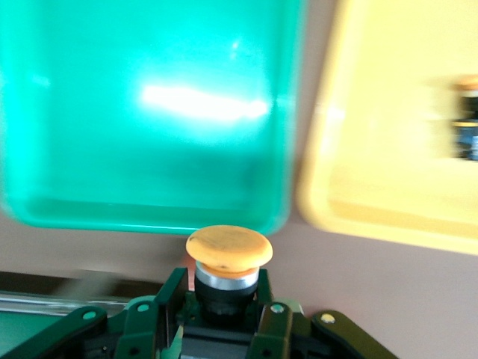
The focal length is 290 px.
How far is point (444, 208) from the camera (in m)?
0.301
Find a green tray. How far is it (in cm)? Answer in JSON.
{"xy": [148, 111], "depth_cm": 27.1}
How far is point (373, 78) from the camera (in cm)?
27.5
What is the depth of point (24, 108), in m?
0.252
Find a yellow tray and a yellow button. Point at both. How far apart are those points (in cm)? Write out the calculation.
Yellow tray: pixel (382, 177), depth ≈ 29.3 cm
Yellow button: pixel (231, 250), depth ≈ 12.6 cm
Difference in the image plane ≈ 15.2 cm
Depth difference = 29.3 - 12.6 = 16.7 cm
Straight-line distance = sqrt(difference in the image plane^2 + depth difference^2) = sqrt(15.2^2 + 16.7^2) = 22.6 cm
